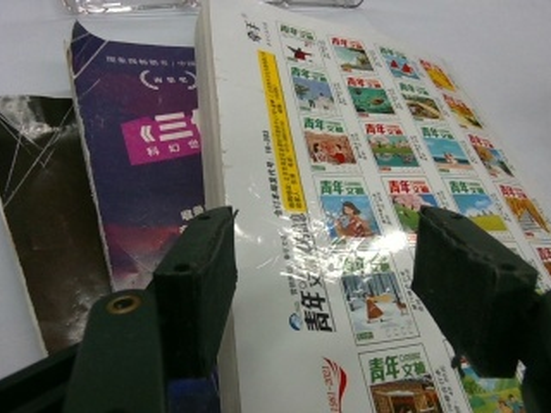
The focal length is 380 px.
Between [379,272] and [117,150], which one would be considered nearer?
[379,272]

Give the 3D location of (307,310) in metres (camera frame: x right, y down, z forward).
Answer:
(0.010, 0.034, 0.120)

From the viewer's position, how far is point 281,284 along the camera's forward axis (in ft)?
0.362

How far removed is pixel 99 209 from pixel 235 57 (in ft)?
0.308

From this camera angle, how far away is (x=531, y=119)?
0.300m

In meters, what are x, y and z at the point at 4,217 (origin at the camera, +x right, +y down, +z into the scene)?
(-0.107, 0.004, 0.153)

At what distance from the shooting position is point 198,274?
69mm

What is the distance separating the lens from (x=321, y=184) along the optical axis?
0.155 m

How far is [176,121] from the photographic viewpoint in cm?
18.4

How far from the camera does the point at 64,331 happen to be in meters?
0.137

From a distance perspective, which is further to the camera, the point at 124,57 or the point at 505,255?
the point at 124,57

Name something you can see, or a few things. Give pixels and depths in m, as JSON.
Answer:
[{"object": "purple book", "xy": [145, 155], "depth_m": 0.169}]

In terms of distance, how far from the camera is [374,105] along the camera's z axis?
0.645 ft

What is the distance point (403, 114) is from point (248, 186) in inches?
4.39

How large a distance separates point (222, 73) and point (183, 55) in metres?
0.052

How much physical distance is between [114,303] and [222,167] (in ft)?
0.246

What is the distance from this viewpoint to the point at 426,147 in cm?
18.9

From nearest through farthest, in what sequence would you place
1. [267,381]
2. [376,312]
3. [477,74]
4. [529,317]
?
[529,317] < [267,381] < [376,312] < [477,74]
